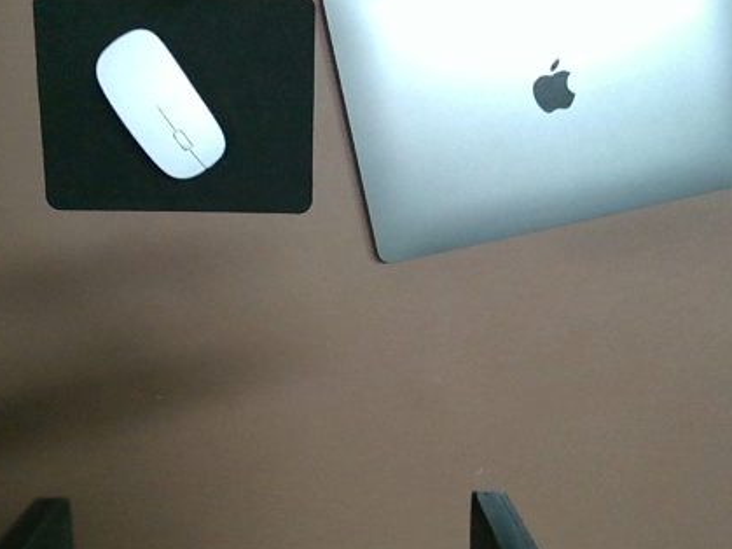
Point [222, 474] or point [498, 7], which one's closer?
Point [498, 7].
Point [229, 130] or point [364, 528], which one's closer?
Point [229, 130].
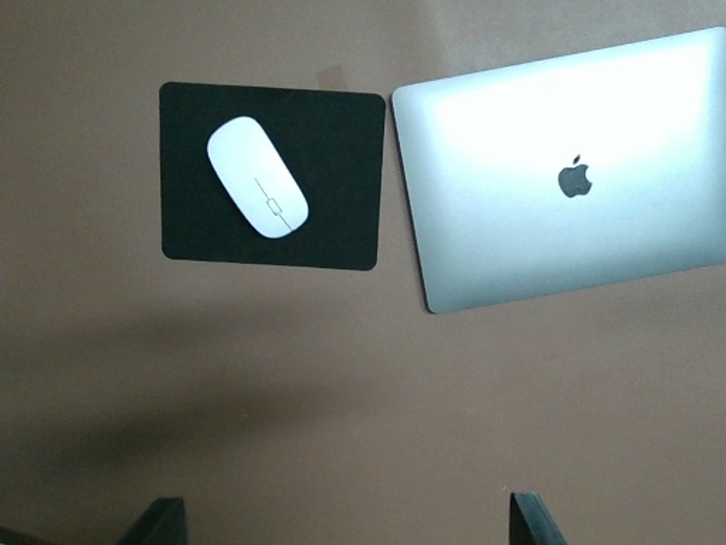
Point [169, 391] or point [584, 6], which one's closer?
Point [584, 6].
